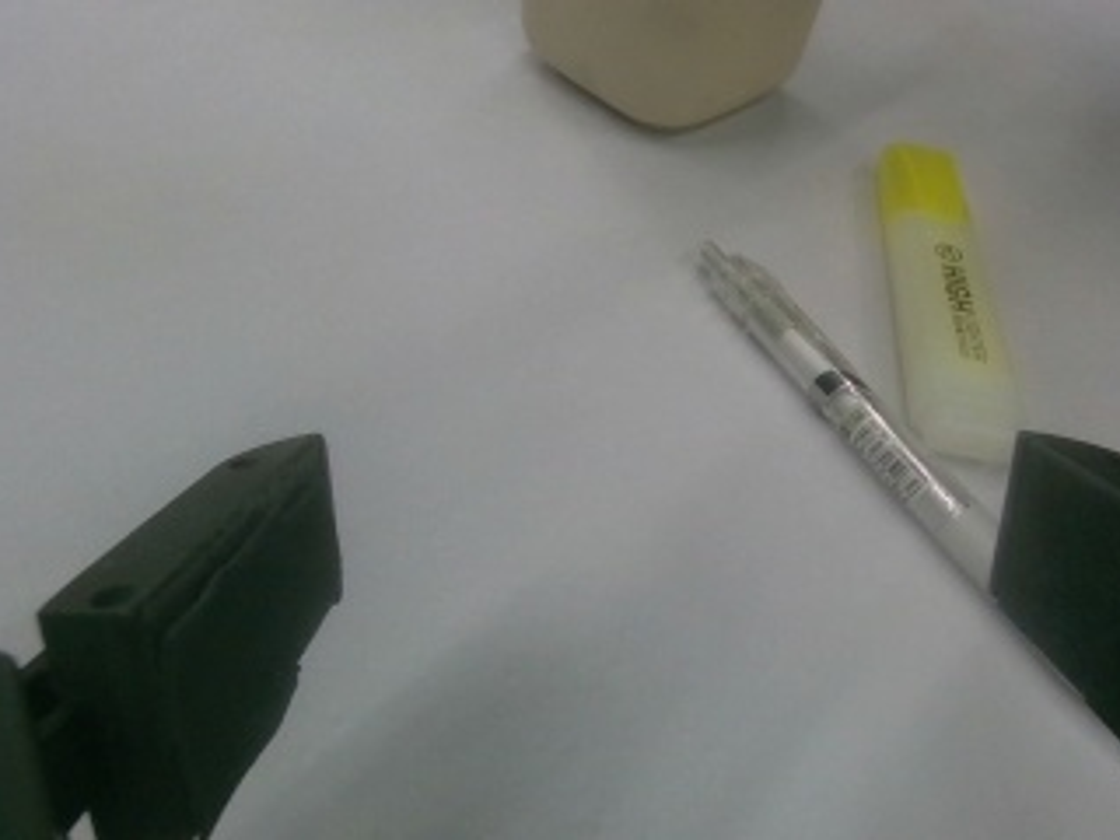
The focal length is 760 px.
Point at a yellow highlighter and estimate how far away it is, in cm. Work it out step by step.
Pixel: (946, 299)
Edge pixels: (895, 314), (988, 297)
Apparent size = sqrt((988 - 895)^2 + (314 - 297)^2) = 95 px
True size: about 2.4 cm
Distance = focal length * true size / apparent size = 760 * 2.4 / 95 = 19.2 cm
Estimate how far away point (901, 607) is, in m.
0.152
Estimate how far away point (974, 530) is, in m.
0.156
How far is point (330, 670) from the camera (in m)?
0.132
